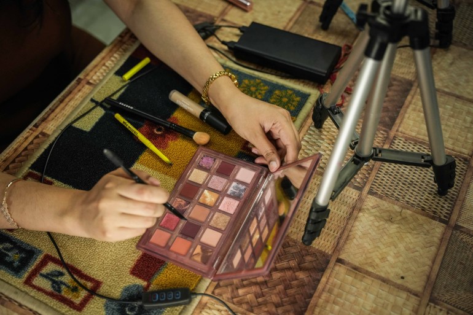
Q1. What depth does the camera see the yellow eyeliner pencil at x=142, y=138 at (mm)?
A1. Depth: 935 mm.

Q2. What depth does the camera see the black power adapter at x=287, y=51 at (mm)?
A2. Depth: 1020 mm.

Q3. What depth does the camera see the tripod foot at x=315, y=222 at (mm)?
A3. Depth: 818 mm.

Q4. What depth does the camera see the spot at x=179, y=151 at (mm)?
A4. Depth: 935 mm.

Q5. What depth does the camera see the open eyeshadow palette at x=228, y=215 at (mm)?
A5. Depth: 853 mm.

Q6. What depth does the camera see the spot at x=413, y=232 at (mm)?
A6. Depth: 874 mm.

